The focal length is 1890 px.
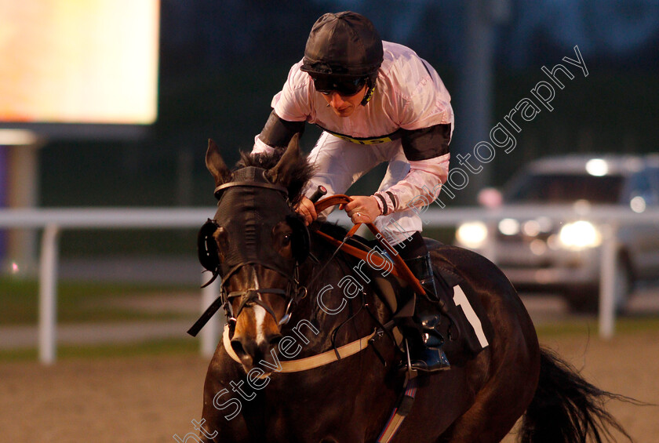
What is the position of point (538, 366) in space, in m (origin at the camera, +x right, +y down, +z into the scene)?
(0.86, 0.60, 7.75)

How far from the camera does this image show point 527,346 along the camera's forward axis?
758 cm

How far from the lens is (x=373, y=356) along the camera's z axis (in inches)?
231

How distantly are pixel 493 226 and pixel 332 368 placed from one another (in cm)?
1152

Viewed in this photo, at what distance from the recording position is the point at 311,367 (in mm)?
5371

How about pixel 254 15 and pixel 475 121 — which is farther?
pixel 254 15

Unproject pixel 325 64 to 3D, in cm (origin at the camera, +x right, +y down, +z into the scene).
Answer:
(-1, -46, 556)

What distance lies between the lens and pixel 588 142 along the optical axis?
213 ft

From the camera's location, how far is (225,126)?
72812 mm

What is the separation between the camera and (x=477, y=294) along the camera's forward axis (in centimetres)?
738

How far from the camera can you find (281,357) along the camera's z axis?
5285 millimetres

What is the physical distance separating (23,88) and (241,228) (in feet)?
52.1

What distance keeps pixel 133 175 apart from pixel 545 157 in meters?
13.5

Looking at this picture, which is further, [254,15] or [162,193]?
[254,15]

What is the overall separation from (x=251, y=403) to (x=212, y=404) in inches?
6.4

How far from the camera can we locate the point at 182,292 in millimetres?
18719

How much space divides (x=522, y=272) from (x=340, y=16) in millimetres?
12577

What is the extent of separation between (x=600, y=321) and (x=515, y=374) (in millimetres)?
10113

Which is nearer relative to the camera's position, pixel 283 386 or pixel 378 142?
pixel 283 386

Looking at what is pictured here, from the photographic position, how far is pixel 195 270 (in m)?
20.7

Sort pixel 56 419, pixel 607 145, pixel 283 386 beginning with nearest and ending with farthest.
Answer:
pixel 283 386
pixel 56 419
pixel 607 145

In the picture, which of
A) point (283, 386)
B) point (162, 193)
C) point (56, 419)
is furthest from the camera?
point (162, 193)

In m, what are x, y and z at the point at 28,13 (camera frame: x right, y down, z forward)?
(-3.26, -2.25, 20.42)
